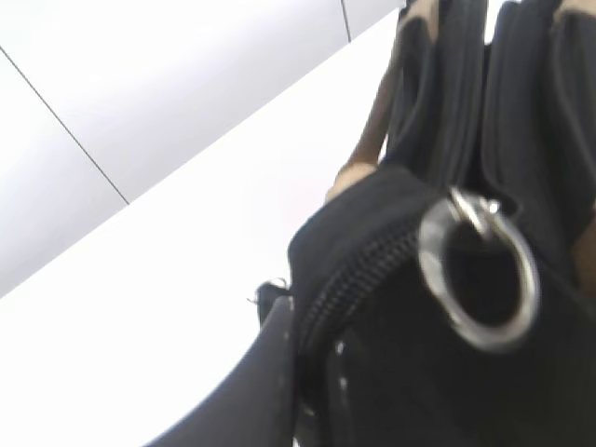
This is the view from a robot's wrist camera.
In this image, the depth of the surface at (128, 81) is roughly 47 centimetres.
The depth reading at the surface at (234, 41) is 50 centimetres.
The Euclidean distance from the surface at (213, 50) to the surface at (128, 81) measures 9 centimetres.
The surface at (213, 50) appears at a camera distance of 50 centimetres.
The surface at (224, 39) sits 50 centimetres from the camera.
